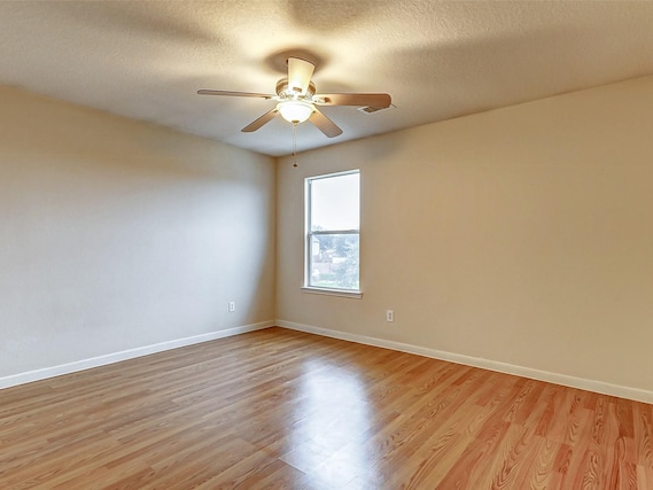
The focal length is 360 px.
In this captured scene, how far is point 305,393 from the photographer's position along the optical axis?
2788 mm

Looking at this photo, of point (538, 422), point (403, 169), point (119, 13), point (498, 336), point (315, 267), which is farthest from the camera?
point (315, 267)

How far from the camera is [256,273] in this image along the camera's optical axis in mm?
4884

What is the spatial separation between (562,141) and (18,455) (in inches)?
168

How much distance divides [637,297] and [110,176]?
457cm

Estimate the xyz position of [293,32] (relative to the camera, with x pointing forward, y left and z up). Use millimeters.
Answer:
(2152, 201, 1268)

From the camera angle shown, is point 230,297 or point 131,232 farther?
point 230,297

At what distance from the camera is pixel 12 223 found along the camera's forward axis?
2834 millimetres

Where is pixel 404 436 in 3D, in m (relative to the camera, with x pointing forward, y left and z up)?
(2.15, -0.46, -1.13)

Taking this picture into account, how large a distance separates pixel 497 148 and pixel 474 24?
1.52 metres

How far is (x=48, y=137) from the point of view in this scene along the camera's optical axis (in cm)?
304

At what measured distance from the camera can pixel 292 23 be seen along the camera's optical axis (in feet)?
6.77

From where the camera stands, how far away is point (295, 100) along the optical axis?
2.38 metres

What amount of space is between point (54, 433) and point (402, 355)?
2925 millimetres

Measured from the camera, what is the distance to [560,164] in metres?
3.05

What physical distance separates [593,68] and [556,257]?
1.43 m

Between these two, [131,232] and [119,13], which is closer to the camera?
[119,13]

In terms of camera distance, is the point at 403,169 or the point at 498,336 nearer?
the point at 498,336

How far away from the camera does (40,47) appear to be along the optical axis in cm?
228

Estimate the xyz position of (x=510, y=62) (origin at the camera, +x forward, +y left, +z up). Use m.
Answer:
(2.52, -1.26, 1.26)

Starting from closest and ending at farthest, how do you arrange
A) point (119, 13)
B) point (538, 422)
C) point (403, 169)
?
point (119, 13) → point (538, 422) → point (403, 169)

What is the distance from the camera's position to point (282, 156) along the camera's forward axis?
5.06m

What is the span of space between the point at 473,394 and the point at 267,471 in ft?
5.70
